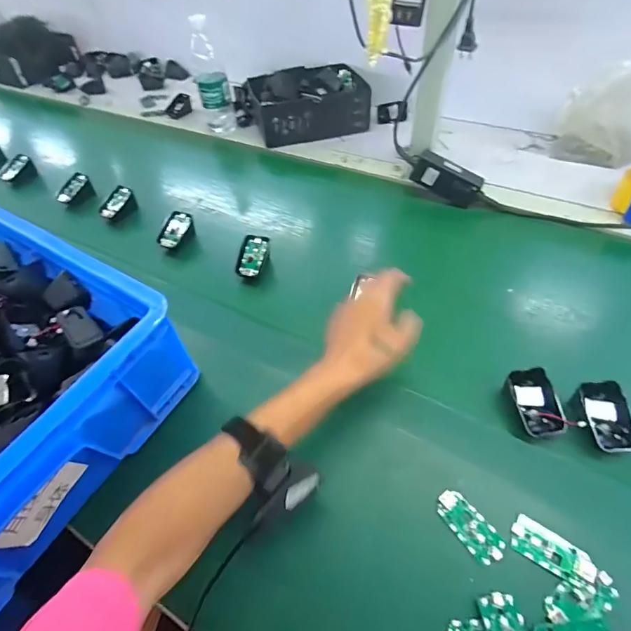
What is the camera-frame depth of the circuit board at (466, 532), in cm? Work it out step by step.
Edge pixels: (442, 492), (499, 560)
Physical size across the line of sight ≈ 8.3 cm
Apparent size = √((499 − 442)² + (560 − 492)²) = 89 px
Focal length ≈ 400 px
Distance = focal length × physical size / apparent size = 400 × 8.3 / 89 = 37.3 cm
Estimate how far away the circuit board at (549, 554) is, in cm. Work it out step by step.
Edge pixels: (511, 528), (595, 579)
Physical size across the line of sight ≈ 8.8 cm
Apparent size = √((595 − 511)² + (579 − 528)²) = 98 px
Distance = focal length × physical size / apparent size = 400 × 8.8 / 98 = 35.9 cm
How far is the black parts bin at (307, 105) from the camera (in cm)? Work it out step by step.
Edge pixels: (252, 113), (371, 92)
Physical size across the line of sight ≈ 27.5 cm
Apparent size = √((371 − 252)² + (113 − 92)²) = 121 px
Distance = focal length × physical size / apparent size = 400 × 27.5 / 121 = 90.9 cm
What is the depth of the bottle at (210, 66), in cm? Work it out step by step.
Edge pixels: (193, 14), (227, 132)
Physical size across the line of sight ≈ 26.6 cm
Apparent size = √((227 − 193)² + (132 − 14)²) = 123 px
Distance = focal length × physical size / apparent size = 400 × 26.6 / 123 = 86.5 cm
